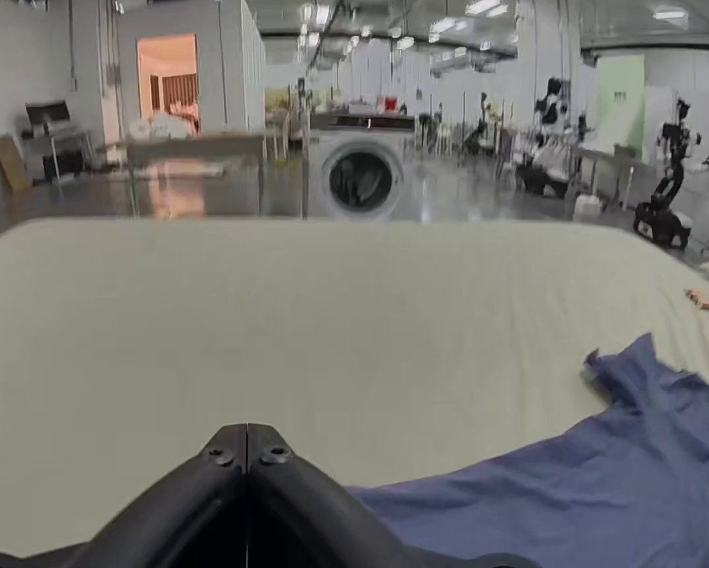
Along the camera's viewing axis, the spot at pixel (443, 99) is 25.0 ft out.
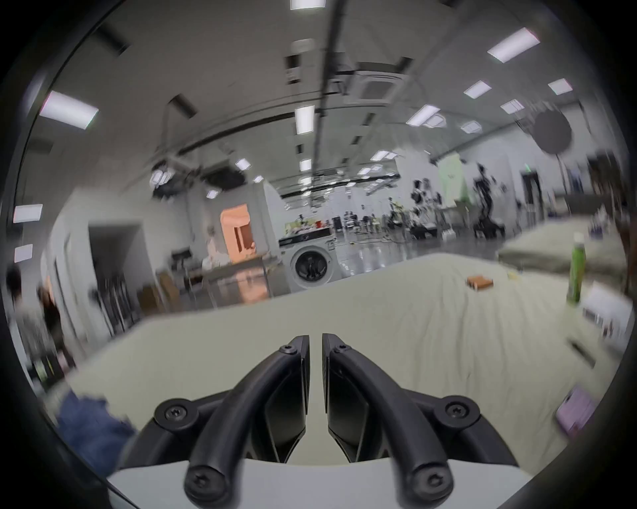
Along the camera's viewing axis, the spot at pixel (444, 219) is 17.5 ft out.
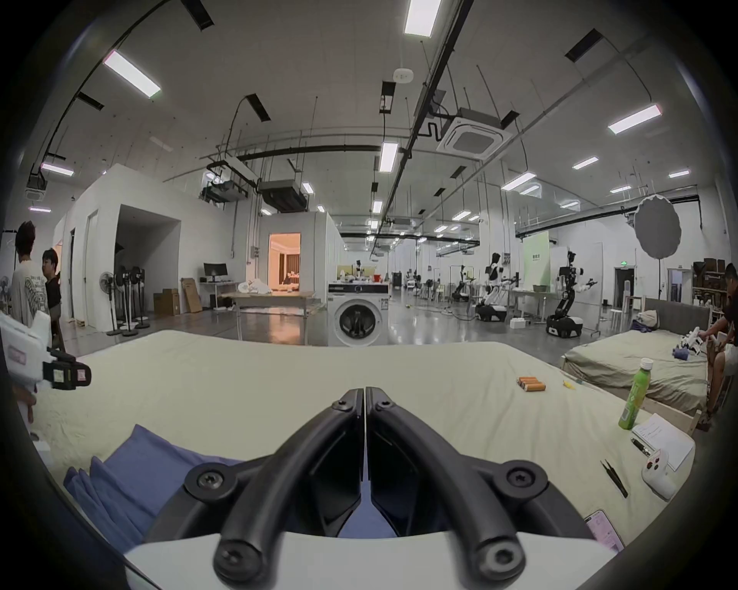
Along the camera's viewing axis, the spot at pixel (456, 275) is 26.3 ft out.
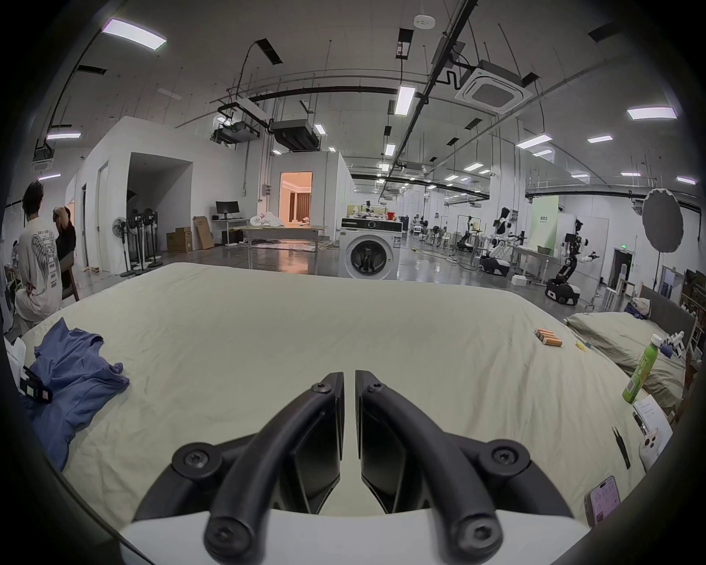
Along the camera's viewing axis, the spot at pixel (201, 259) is 11.8 ft out.
